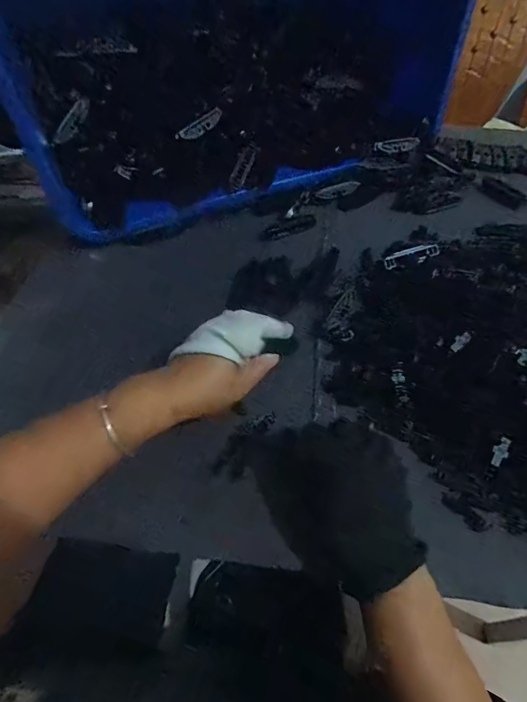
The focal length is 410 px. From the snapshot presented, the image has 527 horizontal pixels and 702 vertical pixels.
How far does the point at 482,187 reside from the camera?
24.86 inches

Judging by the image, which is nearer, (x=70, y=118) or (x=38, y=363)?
(x=38, y=363)

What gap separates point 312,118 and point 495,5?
3.107ft

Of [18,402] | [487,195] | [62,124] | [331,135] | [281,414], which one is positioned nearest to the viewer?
[281,414]

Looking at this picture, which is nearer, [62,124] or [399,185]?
[62,124]

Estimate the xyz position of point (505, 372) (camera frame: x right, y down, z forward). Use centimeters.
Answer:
(22.3, 2.0, 37.6)

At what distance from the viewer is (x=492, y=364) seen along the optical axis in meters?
0.382

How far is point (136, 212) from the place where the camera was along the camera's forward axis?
55.9 centimetres

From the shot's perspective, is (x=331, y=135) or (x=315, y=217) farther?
(x=331, y=135)

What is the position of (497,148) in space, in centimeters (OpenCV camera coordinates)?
(40.1, -34.6, 70.0)

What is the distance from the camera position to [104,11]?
20.60 inches

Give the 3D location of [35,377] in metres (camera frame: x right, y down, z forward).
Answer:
(-0.275, 0.032, 0.492)

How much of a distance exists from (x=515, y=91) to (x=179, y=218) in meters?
1.319

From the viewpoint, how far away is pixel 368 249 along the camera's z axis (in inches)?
21.82

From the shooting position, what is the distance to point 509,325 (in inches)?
15.72

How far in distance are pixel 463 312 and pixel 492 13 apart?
125.7 cm

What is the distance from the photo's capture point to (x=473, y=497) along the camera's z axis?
34.7 centimetres

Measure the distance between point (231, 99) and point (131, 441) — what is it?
55.4cm

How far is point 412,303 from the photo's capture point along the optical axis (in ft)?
1.518

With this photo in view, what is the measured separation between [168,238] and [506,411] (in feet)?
1.488

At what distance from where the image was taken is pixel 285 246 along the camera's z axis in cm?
57.3

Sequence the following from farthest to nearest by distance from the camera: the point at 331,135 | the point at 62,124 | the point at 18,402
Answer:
the point at 331,135, the point at 62,124, the point at 18,402

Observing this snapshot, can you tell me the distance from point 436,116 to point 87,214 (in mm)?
557
